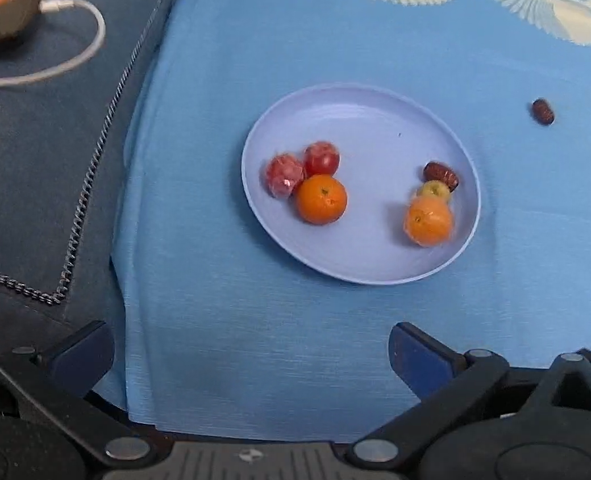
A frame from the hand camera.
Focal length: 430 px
> I need to know: is point (112, 30) over 20 cm from the camera? (yes/no)
Yes
> Relative to the camera, is point (479, 228) nearer than point (51, 364)? (yes/no)
No
> What's the depth of point (163, 145) in this frame?
About 35.3 cm
> Which of the two, point (156, 161) or point (191, 354), is further from the camera?
Point (156, 161)
> What's the z-distance of point (127, 321) from the camera?
About 26.9 cm
> Point (51, 364) from point (156, 161), distance?
About 27.6 cm
